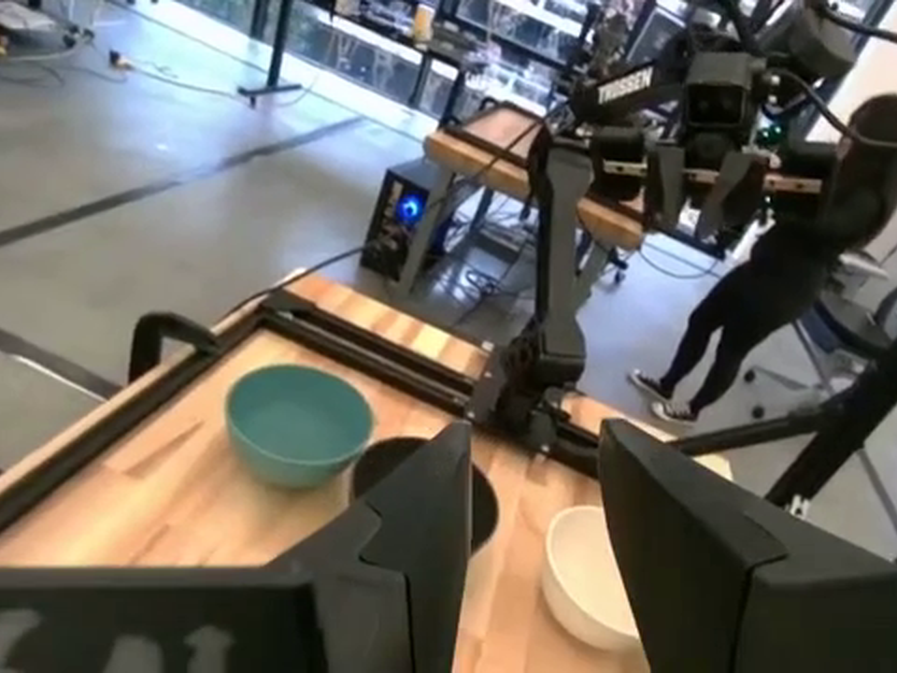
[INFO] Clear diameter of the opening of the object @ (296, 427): 13.7 cm
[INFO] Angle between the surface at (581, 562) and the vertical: 48 deg
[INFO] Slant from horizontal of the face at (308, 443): 21 deg
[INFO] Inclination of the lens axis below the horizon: 31 deg
